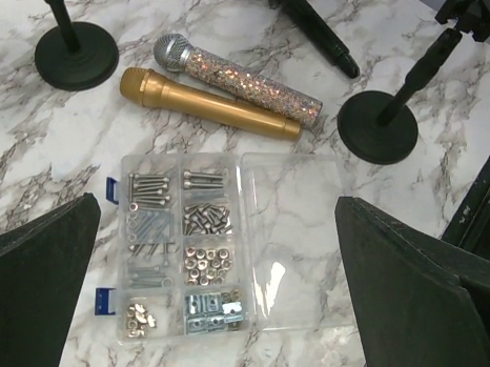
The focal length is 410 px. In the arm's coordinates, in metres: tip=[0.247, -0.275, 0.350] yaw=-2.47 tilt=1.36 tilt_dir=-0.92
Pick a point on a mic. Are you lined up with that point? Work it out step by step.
Mic: at (177, 56)
Where the gripper would land if lowered vertically: (201, 317)
Error right in the picture ~ -0.046 m
Error up in the picture ~ 0.312 m
Picture right, in the arm's axes = (cos(yaw), sin(yaw)) = (cos(-2.47), sin(-2.47)) = (-0.783, -0.622)
Picture up, in the arm's axes = (-sin(yaw), cos(yaw)) = (0.622, -0.783)
Move = error right * picture right + error up * picture up = -0.046 * (-0.783, -0.622) + 0.312 * (0.622, -0.783) = (0.230, -0.216) m
Goal = tip + move = (0.247, -0.275) + (0.230, -0.216) = (0.477, -0.491) m
Length of the move = sqrt(0.230**2 + (-0.216)**2) = 0.316 m
Lined up (within 0.02 m)? 0.316 >= 0.02, so no
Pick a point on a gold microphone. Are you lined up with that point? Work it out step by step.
Gold microphone: at (144, 87)
Where the gripper would land if lowered vertically: (201, 317)
Error right in the picture ~ -0.082 m
Error up in the picture ~ 0.259 m
Picture right, in the arm's axes = (cos(yaw), sin(yaw)) = (cos(-2.47), sin(-2.47)) = (-0.783, -0.622)
Picture up, in the arm's axes = (-sin(yaw), cos(yaw)) = (0.622, -0.783)
Move = error right * picture right + error up * picture up = -0.082 * (-0.783, -0.622) + 0.259 * (0.622, -0.783) = (0.225, -0.152) m
Goal = tip + move = (0.247, -0.275) + (0.225, -0.152) = (0.472, -0.427) m
Length of the move = sqrt(0.225**2 + (-0.152)**2) = 0.272 m
Lined up (within 0.02 m)? 0.272 >= 0.02, so no
